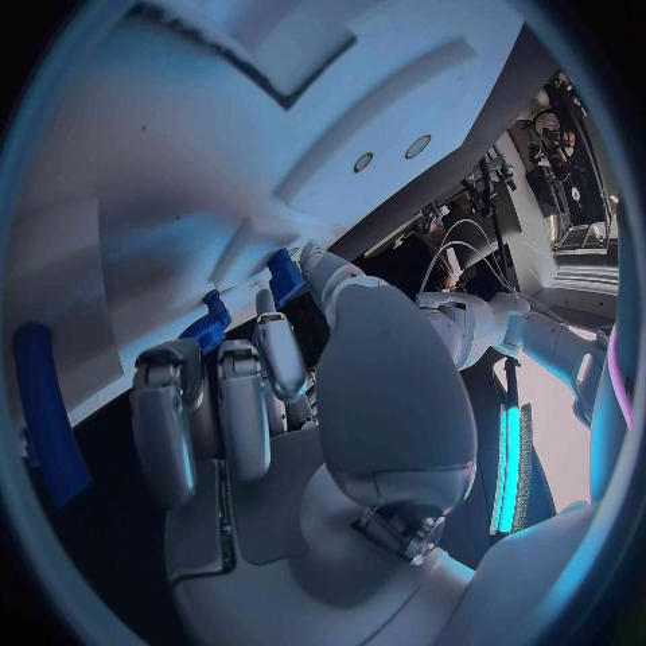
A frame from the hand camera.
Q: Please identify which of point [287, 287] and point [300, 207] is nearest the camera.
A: Point [300, 207].
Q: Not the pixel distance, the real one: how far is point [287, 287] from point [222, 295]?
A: 6.6 centimetres.
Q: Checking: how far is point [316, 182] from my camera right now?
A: 7.7 centimetres.
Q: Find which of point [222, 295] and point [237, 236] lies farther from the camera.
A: Point [222, 295].
